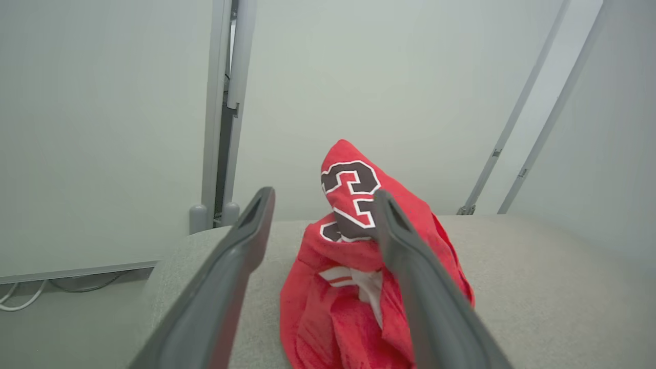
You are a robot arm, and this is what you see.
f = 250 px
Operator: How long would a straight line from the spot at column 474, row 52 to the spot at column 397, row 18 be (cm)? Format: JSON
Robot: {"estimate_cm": 33.1}
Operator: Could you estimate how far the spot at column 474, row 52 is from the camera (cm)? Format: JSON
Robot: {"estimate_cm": 77.9}
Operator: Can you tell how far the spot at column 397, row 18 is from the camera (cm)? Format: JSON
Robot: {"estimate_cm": 61.9}
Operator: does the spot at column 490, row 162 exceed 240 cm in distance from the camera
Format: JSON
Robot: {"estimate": false}
